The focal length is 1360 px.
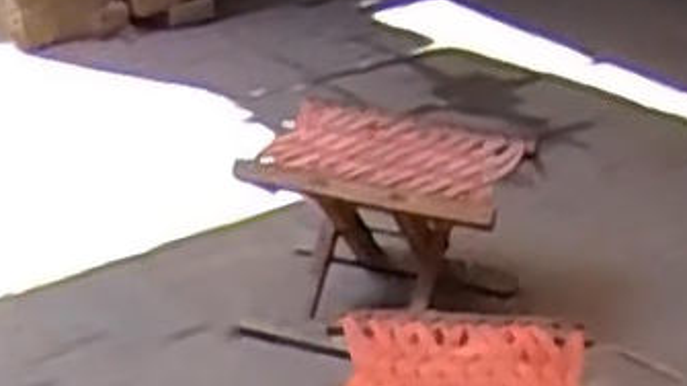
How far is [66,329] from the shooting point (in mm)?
1709

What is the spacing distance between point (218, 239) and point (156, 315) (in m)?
0.272

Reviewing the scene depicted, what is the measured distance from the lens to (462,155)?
1.780 metres

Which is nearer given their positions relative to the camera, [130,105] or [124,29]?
[130,105]

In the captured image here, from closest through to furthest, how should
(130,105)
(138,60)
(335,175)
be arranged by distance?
(335,175), (130,105), (138,60)

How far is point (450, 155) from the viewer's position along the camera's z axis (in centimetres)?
177.4

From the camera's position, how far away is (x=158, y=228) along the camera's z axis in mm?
2091

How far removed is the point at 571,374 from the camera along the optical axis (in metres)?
1.403

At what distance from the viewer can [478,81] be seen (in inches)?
114.37

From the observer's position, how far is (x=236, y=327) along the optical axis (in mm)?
1768

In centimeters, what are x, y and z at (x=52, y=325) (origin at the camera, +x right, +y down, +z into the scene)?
(-36.2, 16.5, 169.4)

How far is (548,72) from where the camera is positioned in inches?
115.20

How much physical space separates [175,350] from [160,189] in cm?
52.4

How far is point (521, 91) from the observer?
293.8 centimetres

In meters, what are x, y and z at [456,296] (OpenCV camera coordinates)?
(0.153, 0.140, 1.842)

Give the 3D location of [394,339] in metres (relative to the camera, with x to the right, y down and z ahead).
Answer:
(0.054, 0.155, 1.436)

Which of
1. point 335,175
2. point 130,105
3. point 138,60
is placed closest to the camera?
point 335,175

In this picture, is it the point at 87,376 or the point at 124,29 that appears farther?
the point at 124,29

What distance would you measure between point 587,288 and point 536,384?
60.7 centimetres

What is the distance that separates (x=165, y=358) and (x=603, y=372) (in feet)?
1.836

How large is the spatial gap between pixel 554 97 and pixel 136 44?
89.2 centimetres

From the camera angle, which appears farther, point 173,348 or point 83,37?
point 83,37

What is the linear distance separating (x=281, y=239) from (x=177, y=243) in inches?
6.22
